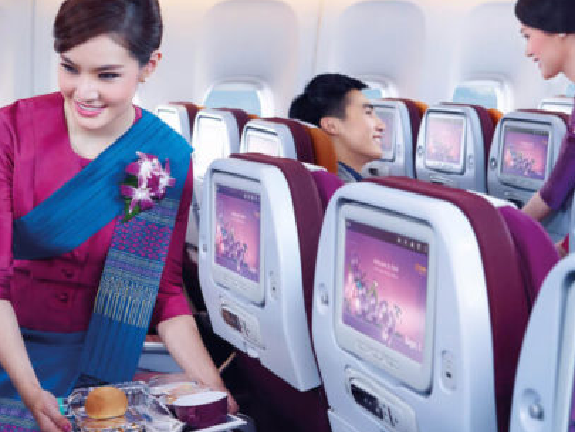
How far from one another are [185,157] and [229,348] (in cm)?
251

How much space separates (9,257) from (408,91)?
25.8 ft

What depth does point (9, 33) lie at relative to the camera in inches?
274

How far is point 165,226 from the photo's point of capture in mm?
2033

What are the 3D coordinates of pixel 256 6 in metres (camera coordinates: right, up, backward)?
(-0.30, 1.98, -8.12)

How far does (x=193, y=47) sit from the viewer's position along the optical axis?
7.88 meters

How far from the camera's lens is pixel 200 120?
460cm

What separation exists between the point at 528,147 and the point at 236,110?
1573 millimetres

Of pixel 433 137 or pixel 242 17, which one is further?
pixel 242 17

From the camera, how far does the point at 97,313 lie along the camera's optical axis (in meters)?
1.98

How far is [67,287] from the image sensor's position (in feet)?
6.58

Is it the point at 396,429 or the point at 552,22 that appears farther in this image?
the point at 552,22

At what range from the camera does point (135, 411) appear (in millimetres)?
1634

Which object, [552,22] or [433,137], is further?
[433,137]

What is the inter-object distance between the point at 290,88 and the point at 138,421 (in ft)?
23.6

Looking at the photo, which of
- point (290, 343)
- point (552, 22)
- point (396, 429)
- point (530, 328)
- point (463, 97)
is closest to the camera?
point (530, 328)

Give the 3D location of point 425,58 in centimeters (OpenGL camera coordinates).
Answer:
(146, 167, -925)

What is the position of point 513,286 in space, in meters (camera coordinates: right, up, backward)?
(0.33, -0.10, -1.27)

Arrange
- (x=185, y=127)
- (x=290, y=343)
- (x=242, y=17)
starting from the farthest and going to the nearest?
1. (x=242, y=17)
2. (x=185, y=127)
3. (x=290, y=343)

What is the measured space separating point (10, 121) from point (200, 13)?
6162mm

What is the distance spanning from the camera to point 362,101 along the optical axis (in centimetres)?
350

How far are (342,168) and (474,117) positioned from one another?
245 cm

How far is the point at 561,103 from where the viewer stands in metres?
6.77
